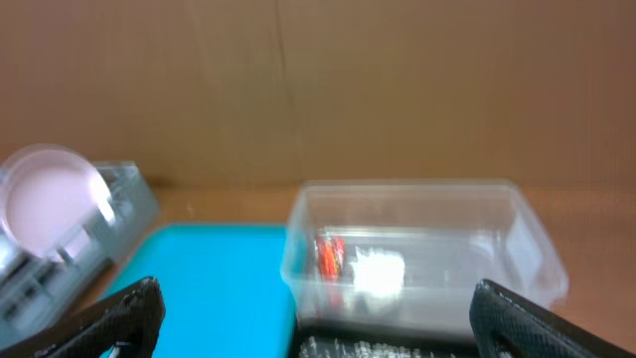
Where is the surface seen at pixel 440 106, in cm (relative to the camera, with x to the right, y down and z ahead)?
(21.9, -12.3, 56.0)

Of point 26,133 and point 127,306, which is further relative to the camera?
point 26,133

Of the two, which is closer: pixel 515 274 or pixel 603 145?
pixel 515 274

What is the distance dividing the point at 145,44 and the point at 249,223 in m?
0.374

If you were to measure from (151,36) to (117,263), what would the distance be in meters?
0.406

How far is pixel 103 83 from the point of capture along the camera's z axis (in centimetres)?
62.9

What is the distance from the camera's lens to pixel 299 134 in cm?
63.3

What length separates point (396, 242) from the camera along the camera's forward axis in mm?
529

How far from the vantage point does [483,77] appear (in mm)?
522

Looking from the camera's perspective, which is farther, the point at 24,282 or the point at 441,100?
the point at 441,100

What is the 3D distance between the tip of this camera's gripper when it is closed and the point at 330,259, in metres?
0.414

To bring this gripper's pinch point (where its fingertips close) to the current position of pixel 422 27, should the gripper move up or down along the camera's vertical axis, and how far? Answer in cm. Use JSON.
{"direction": "up", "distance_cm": 26.5}

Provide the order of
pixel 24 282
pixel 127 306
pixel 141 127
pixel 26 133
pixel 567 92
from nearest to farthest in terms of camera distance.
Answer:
pixel 127 306
pixel 24 282
pixel 567 92
pixel 141 127
pixel 26 133

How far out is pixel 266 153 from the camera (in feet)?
2.196

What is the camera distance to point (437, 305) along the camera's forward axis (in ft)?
1.171

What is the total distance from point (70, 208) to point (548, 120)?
0.830 m

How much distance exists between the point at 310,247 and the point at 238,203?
0.772 ft

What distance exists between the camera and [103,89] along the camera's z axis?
2.093 ft

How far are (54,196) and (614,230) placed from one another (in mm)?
904

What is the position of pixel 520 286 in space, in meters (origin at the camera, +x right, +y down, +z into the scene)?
(0.273, 0.145, 0.425)

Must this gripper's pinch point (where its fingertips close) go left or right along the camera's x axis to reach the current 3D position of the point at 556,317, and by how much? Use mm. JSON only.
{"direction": "right", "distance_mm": 52}

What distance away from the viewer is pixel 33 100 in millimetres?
683

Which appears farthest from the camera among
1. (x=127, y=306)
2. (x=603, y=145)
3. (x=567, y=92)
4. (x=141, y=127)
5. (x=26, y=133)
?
(x=26, y=133)

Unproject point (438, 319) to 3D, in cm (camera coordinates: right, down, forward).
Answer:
(14.4, 16.6, 37.5)

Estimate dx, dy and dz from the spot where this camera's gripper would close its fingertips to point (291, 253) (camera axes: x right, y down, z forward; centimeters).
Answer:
(-3.1, 6.4, 32.8)

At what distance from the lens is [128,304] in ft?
0.257

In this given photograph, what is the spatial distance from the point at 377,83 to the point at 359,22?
10.2 cm
